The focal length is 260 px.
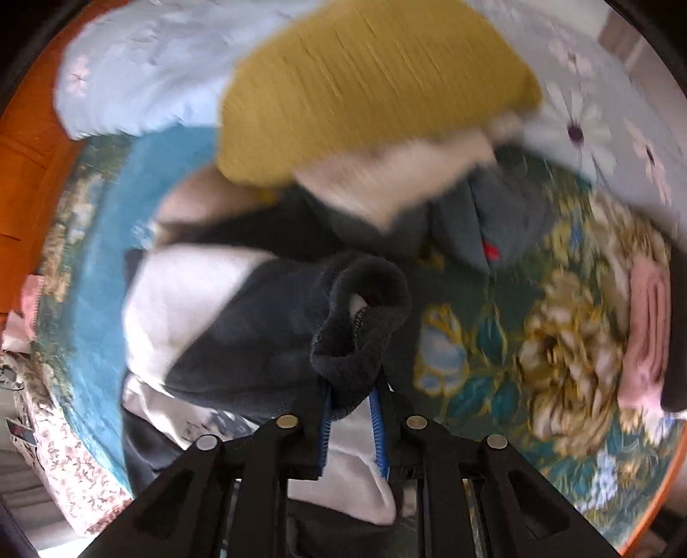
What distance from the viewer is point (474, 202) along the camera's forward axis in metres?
0.207

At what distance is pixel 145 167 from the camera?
32.6 centimetres

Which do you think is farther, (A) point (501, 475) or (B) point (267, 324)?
(B) point (267, 324)

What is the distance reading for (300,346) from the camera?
6.47 inches

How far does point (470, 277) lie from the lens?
24.9 cm

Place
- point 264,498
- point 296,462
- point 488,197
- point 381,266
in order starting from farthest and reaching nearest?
point 488,197 > point 381,266 > point 296,462 > point 264,498

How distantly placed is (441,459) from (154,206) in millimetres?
434

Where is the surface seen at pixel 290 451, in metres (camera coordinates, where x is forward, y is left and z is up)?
(0.069, 0.016, -0.050)

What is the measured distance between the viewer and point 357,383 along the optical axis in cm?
10.0

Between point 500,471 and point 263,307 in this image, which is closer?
point 500,471

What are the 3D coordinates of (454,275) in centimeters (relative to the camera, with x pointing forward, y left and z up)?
(25.1, -11.4, 1.3)

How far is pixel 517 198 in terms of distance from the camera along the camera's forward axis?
20.0 cm

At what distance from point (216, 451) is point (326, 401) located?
0.043 metres

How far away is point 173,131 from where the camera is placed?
33.9 centimetres

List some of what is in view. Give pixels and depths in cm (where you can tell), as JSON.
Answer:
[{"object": "mustard knit", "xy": [365, 86]}, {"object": "grey garment", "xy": [493, 214], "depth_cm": 20.6}, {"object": "black-and-white jacket", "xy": [241, 317]}, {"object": "teal floral blanket", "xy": [507, 343]}, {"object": "pale blue floral duvet", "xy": [142, 72]}]

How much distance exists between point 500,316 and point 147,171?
55.1 centimetres

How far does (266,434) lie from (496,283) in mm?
262

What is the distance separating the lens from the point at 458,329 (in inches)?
9.74
